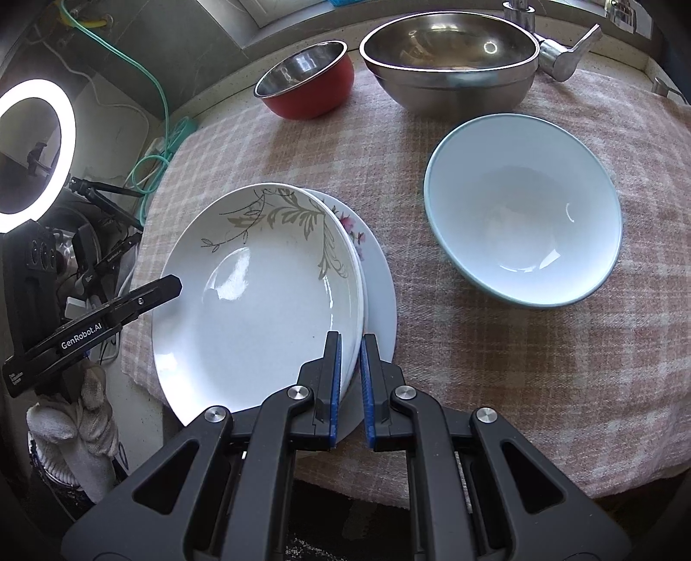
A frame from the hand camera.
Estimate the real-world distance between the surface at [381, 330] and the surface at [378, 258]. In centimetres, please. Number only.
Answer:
4.2
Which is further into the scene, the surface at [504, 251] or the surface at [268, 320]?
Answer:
surface at [268, 320]
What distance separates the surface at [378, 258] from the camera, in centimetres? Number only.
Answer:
15.5
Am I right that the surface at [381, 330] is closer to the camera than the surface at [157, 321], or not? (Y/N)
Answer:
Y
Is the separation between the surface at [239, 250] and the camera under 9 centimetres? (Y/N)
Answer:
N
